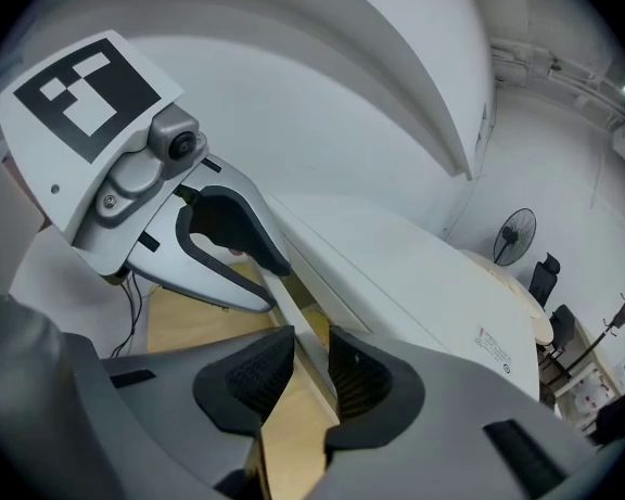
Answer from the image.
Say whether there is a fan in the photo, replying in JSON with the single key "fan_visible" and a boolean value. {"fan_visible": true}
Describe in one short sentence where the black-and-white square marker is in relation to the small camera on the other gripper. The black-and-white marker is next to the small camera, on its left.
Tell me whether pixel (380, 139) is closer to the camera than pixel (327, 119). no
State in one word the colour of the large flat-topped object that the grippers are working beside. White
